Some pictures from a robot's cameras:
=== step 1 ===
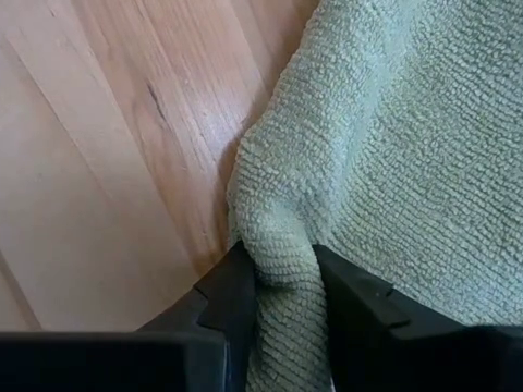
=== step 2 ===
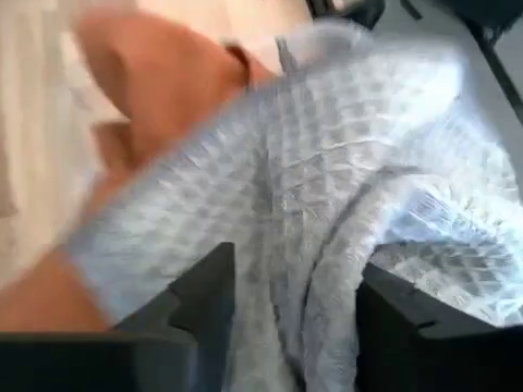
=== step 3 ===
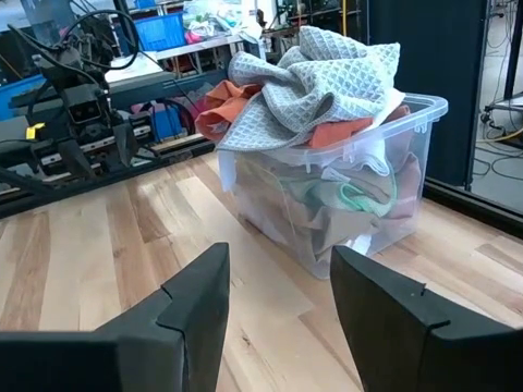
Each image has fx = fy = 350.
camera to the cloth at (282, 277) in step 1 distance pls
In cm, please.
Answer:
Relative to the camera, the cloth at (282, 277) in step 1 sits at a depth of 8.6 centimetres.
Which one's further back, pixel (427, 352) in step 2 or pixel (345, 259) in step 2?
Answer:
Of pixel (427, 352) in step 2 and pixel (345, 259) in step 2, the more distant from the viewpoint is pixel (345, 259) in step 2.
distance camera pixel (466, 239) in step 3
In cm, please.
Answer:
Relative to the camera, pixel (466, 239) in step 3 sits at a depth of 39.1 centimetres.
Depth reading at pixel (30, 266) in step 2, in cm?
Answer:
The z-distance from the camera to pixel (30, 266) in step 2 is 27.2 centimetres.
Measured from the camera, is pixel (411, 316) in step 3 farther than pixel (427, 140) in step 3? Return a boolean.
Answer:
false
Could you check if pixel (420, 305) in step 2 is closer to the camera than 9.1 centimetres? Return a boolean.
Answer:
true
